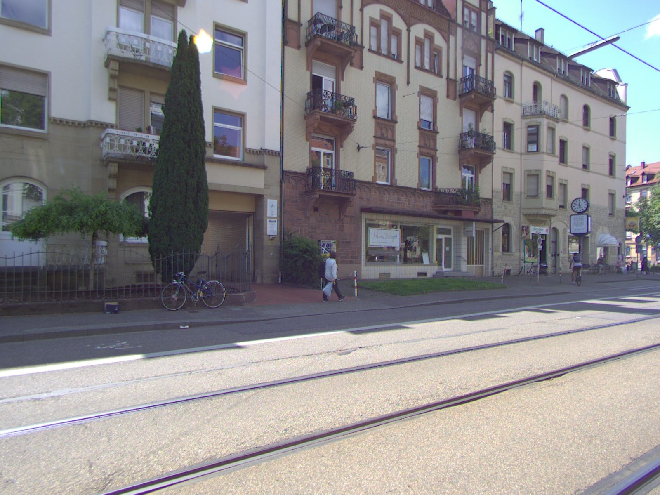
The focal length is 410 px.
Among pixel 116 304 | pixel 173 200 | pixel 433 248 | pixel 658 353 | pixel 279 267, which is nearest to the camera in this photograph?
pixel 658 353

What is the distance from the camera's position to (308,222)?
65.2ft

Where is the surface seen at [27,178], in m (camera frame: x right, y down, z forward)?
(-10.48, -2.31, 13.52)

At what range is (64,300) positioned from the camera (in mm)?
8876

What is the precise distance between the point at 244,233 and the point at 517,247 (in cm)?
2053

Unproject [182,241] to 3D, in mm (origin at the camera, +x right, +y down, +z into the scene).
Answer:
(-4007, -167, 10854)

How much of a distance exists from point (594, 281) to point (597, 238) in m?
14.5

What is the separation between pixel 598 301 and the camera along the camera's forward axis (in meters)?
14.2

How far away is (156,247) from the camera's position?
35.0 ft

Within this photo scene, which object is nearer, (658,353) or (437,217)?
(658,353)

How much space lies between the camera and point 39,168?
44.3ft

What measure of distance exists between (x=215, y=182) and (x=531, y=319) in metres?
12.7

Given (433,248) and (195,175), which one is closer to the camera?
(195,175)

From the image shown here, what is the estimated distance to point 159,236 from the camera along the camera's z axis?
10.7 metres

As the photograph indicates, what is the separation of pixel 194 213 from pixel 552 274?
26.6m

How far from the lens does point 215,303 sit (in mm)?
10862

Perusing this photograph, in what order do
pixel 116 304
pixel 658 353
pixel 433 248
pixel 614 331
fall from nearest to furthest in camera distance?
pixel 658 353 < pixel 614 331 < pixel 116 304 < pixel 433 248

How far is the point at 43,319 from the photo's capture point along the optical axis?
25.5 ft

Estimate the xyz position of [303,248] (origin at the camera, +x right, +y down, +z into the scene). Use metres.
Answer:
(-1.14, 0.04, 17.18)

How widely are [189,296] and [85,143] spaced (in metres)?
7.83

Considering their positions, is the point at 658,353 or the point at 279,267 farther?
the point at 279,267

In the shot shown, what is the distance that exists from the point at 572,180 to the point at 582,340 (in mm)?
33000

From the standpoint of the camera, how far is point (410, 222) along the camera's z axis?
82.2 ft
